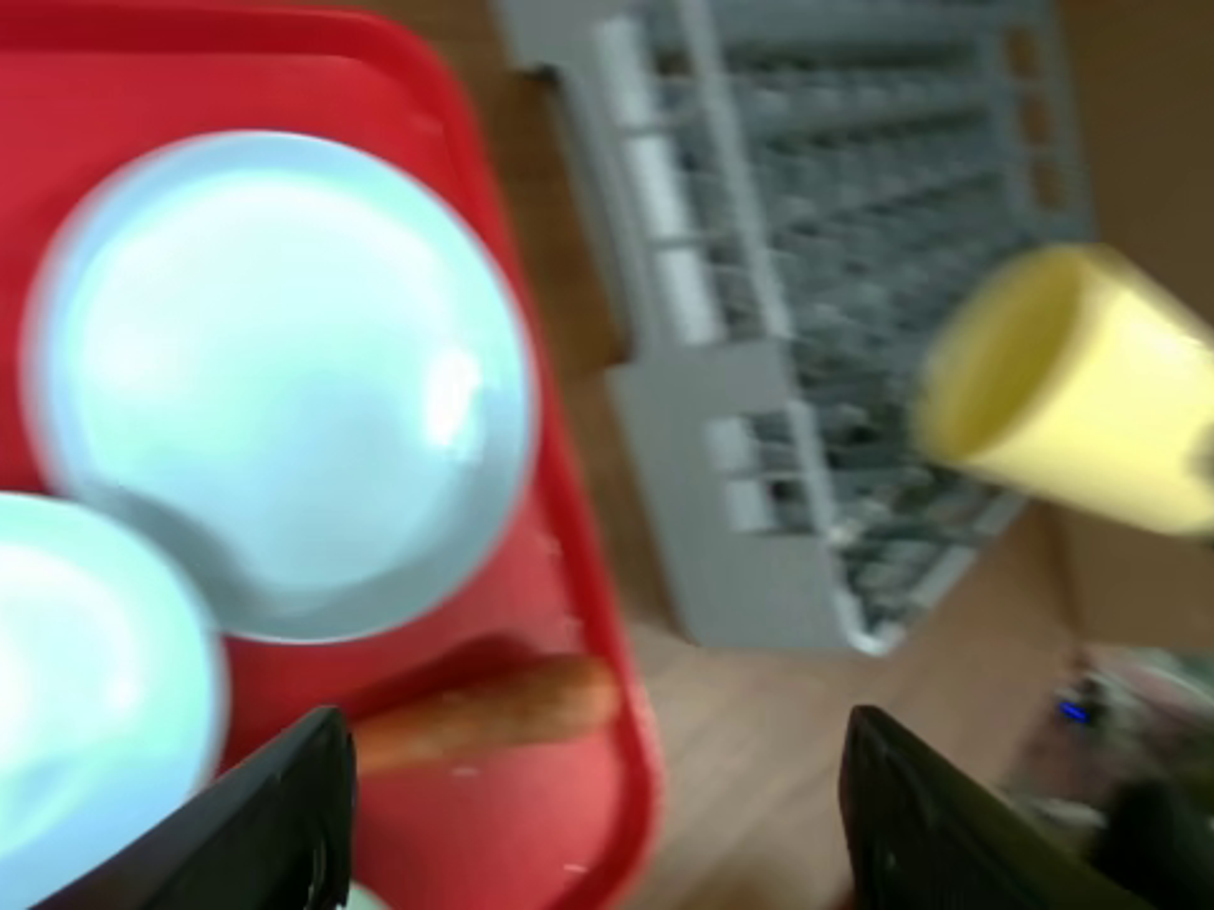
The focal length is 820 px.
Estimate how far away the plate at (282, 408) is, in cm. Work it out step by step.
True span: about 18.5 cm
Edges: (83, 205), (491, 546)
Span in the image = sqrt((491 - 83)^2 + (546 - 205)^2) = 532 px
Distance = focal length * true span / span in the image = 820 * 18.5 / 532 = 28.5 cm
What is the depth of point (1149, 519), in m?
0.257
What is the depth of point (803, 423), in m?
0.366
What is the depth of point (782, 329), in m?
0.359
